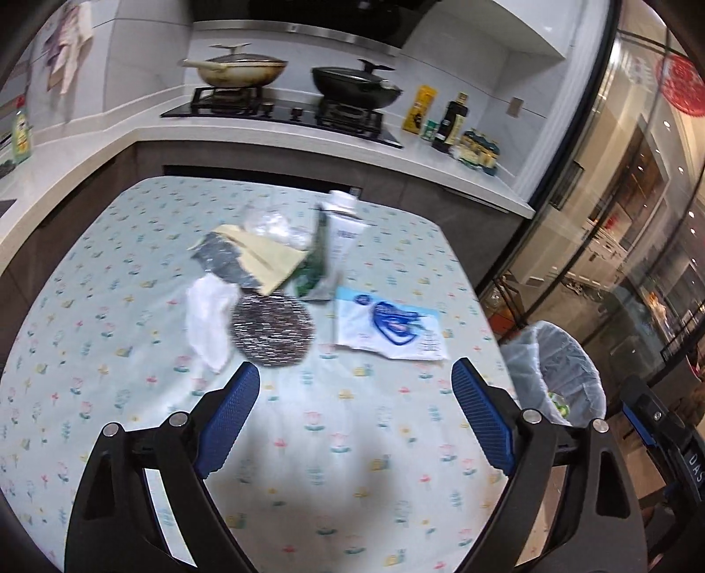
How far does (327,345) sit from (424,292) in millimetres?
178

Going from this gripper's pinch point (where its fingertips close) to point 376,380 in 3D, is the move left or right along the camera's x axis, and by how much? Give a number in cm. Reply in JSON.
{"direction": "right", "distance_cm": 2.4}

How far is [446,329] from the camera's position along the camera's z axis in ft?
1.142

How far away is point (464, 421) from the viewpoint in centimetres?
25.3

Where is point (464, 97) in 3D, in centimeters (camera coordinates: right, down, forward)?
(42.8, -73.1, 80.0)

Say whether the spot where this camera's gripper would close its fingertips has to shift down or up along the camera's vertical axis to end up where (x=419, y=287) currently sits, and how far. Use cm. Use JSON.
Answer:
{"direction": "up", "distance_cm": 3.3}

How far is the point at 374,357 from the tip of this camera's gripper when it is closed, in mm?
163

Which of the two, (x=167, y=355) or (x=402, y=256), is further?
(x=402, y=256)

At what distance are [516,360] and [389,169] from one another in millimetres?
575

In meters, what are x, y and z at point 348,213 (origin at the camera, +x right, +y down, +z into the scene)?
(-0.005, -0.074, 0.267)

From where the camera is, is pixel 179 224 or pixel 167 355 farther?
pixel 179 224

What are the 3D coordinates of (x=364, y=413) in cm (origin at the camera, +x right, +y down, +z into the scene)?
(1.0, 12.1, 23.8)

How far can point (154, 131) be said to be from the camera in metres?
0.483

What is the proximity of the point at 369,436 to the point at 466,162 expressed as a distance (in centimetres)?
100.8

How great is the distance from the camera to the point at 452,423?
250mm

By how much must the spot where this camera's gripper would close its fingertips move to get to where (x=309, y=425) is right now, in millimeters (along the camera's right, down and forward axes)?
(-39, 89, 86)

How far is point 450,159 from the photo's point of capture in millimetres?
889

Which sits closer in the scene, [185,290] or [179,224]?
[185,290]

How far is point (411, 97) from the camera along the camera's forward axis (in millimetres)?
1002

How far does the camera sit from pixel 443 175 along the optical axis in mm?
711

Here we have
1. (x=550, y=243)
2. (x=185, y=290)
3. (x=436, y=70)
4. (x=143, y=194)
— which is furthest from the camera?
(x=436, y=70)

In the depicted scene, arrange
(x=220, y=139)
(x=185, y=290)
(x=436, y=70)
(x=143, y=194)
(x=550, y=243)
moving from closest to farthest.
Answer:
(x=185, y=290) → (x=143, y=194) → (x=220, y=139) → (x=550, y=243) → (x=436, y=70)

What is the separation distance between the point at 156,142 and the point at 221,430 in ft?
2.598

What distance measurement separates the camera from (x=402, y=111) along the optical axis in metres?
1.049

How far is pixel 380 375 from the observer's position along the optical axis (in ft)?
0.895

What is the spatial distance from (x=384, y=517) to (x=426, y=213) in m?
0.804

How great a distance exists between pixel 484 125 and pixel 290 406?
1425 millimetres
